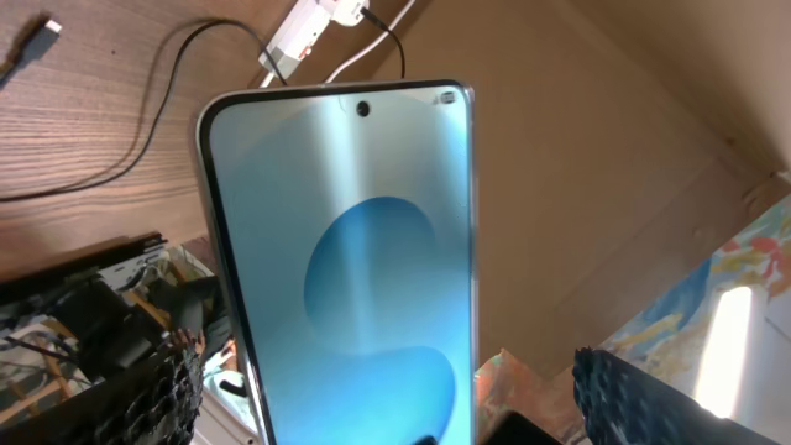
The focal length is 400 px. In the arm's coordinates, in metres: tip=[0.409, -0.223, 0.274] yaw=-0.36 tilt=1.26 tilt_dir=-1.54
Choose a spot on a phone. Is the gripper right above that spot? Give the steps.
Phone: pixel (339, 189)
Going straight down, the gripper lands at: (266, 256)
Gap right in the image ~ 0.024 m
Gap up in the image ~ -0.008 m, after correcting for the viewing angle (in raw pixels, the point is above the landing spot)
Image right, in the arm's axes = (cos(yaw), sin(yaw)) = (cos(-0.36), sin(-0.36)) = (0.936, -0.352)
Image up, in the arm's axes = (-sin(yaw), cos(yaw)) = (0.352, 0.936)
Move = gap right * image right + gap up * image up = 0.024 * (0.936, -0.352) + (-0.008) * (0.352, 0.936) = (0.020, -0.016) m
Goal = tip + move = (0.409, -0.223) + (0.020, -0.016) = (0.429, -0.239) m
Distance to move = sqrt(0.020**2 + (-0.016)**2) = 0.026 m
Lined up (within 0.02 m)? 0.026 >= 0.02, so no
